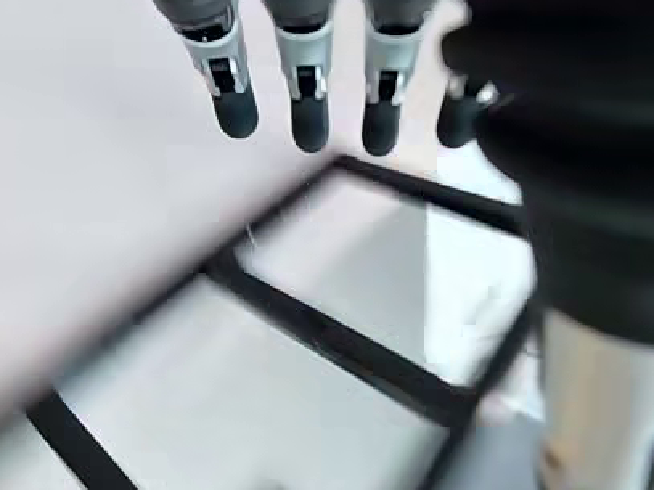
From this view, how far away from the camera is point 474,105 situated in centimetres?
11.1

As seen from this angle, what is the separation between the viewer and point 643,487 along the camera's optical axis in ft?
0.202

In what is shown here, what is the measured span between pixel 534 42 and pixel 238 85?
138 mm

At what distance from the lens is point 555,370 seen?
6.1cm

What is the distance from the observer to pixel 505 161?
1.95 inches

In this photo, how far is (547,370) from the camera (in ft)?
0.207

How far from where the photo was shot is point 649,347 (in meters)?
0.049

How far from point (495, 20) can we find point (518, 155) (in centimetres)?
1.3

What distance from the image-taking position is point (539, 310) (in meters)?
0.059

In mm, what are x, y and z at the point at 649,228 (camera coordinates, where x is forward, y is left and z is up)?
(41, -28, 1)

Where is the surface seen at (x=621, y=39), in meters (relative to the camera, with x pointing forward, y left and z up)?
(0.036, -0.023, 0.016)

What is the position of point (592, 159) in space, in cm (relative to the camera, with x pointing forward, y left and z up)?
(4.2, -2.3, 0.7)

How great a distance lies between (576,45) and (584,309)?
0.027 meters

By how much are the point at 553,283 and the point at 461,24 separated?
30 mm

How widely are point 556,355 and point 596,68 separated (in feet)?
0.117

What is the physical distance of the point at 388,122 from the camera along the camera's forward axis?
0.211 metres

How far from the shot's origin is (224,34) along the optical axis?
0.392 feet
